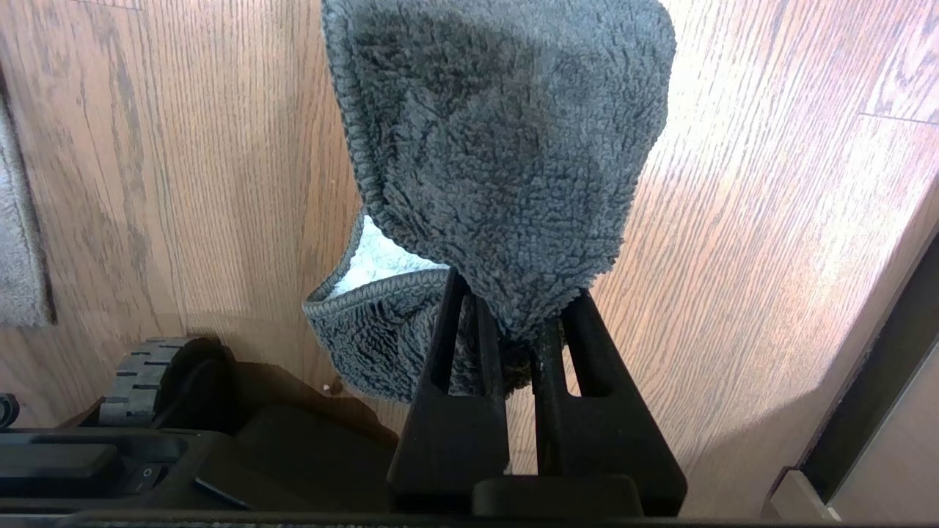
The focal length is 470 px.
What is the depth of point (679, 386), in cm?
54.5
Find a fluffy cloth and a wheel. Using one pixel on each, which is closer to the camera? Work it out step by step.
Fluffy cloth: at (24, 287), depth ≈ 50.3 cm
Wheel: at (155, 367), depth ≈ 44.1 cm
Compare the depths: 44.1 < 50.3
Closer: wheel
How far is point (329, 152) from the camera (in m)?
0.45
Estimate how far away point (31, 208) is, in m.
0.48
